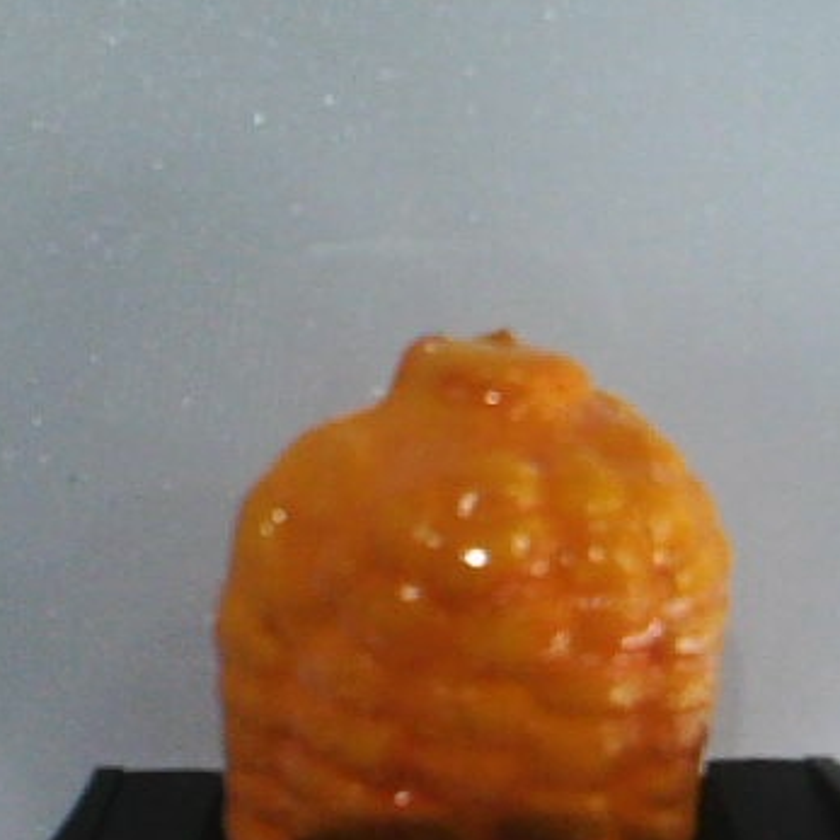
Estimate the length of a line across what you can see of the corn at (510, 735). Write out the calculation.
Real size ≈ 3.9 cm
Edges: (226, 735), (705, 735)
Size in pixels = 705 − 226 = 479 px
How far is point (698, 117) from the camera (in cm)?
12.4
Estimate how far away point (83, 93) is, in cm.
12.5
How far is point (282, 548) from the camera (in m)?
0.091
